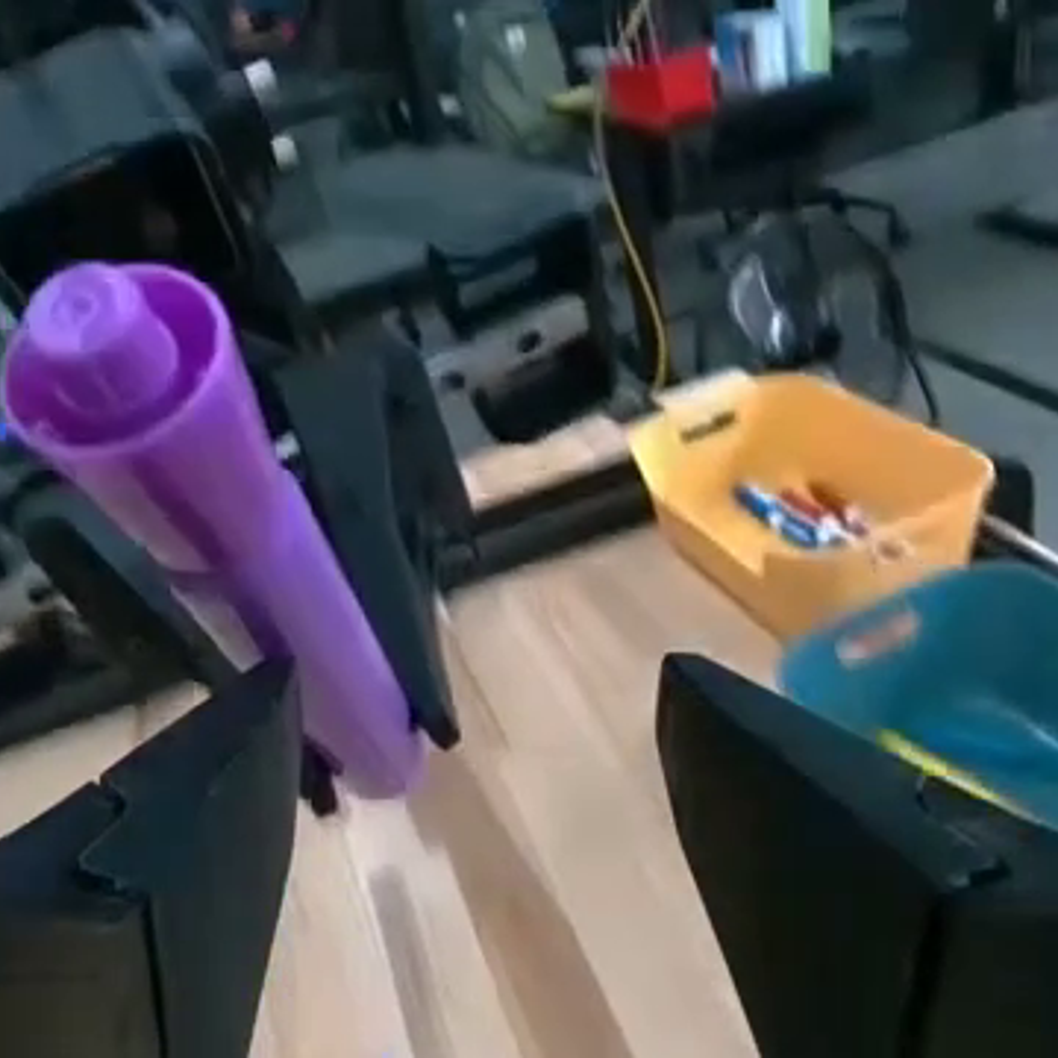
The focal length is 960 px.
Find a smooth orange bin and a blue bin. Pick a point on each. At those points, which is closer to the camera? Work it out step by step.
Smooth orange bin: at (777, 430), depth ~ 69.7 cm
Blue bin: at (1000, 665), depth ~ 48.0 cm
Compare the depths: 48.0 < 69.7
Closer: blue bin
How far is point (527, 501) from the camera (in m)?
0.759
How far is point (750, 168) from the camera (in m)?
3.310
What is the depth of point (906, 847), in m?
0.063
